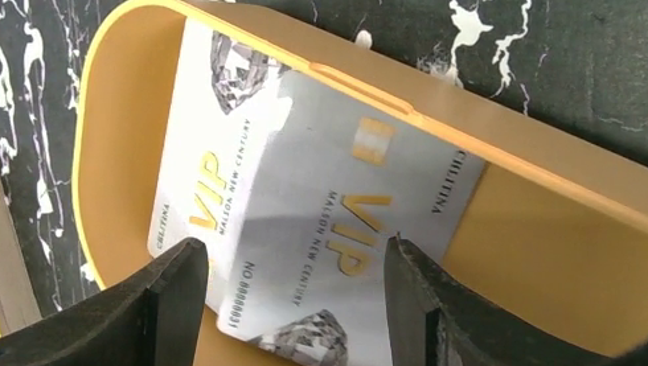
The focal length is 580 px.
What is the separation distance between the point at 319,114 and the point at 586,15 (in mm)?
64

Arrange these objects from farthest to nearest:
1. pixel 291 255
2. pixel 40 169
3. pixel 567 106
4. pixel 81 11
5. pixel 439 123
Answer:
pixel 40 169
pixel 81 11
pixel 291 255
pixel 567 106
pixel 439 123

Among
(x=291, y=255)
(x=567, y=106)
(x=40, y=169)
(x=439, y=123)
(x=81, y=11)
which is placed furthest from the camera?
(x=40, y=169)

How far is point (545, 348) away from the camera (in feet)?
0.246

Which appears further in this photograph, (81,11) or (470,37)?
(81,11)

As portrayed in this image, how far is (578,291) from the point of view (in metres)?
0.135

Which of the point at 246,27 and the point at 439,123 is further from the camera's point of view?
the point at 246,27

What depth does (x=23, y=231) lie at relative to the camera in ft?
1.035

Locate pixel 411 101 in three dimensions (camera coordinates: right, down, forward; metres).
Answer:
(0.018, -0.017, 0.117)

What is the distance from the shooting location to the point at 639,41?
11.9 cm

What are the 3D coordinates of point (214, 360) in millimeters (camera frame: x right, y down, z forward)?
(-33, 53, 171)

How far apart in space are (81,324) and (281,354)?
3.62 inches

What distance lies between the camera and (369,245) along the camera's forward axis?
152 millimetres

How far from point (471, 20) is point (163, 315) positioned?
0.098m

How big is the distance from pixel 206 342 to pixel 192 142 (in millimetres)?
61

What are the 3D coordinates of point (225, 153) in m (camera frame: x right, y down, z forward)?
(-0.027, -0.008, 0.158)

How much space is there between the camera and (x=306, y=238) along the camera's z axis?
155mm

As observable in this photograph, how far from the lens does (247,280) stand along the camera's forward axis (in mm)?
163

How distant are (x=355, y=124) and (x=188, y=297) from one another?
0.056 meters

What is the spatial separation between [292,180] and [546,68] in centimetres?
6.7

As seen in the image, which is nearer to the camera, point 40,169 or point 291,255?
point 291,255

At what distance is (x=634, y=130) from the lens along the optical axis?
0.403 ft

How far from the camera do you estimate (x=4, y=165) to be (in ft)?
1.031
